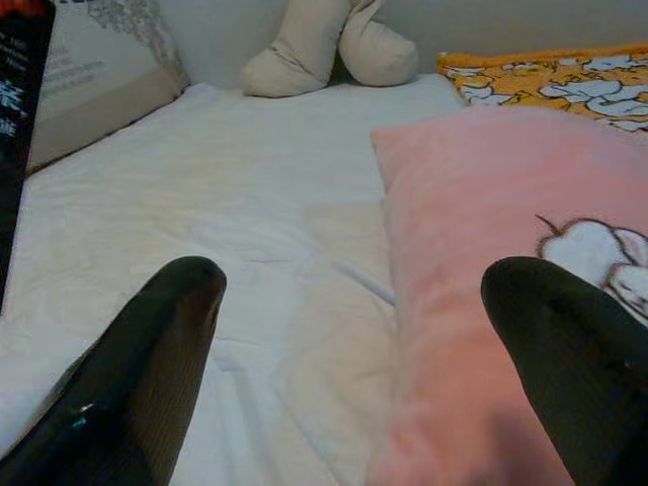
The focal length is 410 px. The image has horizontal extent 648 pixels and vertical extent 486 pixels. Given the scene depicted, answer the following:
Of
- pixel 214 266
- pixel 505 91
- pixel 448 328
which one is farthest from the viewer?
pixel 505 91

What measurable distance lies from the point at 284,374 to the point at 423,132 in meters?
0.24

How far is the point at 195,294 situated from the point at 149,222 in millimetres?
490

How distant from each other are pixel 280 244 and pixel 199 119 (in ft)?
2.01

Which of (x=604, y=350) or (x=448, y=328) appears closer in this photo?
(x=604, y=350)

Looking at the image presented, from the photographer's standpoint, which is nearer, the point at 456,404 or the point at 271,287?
the point at 456,404

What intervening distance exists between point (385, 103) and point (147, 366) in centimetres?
92.0

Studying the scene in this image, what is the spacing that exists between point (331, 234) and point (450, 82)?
0.76 metres

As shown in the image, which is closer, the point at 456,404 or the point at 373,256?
the point at 456,404

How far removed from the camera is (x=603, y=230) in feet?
0.62

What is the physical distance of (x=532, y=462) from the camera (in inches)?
5.13

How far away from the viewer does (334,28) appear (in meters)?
1.03

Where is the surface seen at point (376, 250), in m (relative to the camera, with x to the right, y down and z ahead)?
(0.056, 0.008, 0.425)

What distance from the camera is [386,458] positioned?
0.15 m

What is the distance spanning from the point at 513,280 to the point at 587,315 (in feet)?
0.07

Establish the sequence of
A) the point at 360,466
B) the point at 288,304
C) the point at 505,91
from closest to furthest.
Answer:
1. the point at 360,466
2. the point at 288,304
3. the point at 505,91

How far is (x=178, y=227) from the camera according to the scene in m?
0.52

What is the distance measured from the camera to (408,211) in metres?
0.28

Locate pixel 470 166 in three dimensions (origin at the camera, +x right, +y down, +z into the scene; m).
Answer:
(0.097, -0.050, 0.269)

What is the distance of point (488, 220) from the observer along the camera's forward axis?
214 mm

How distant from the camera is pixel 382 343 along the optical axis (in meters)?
0.32

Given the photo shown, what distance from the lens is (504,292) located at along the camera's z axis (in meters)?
0.09

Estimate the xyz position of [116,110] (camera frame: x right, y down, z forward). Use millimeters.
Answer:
(-466, -301, 937)
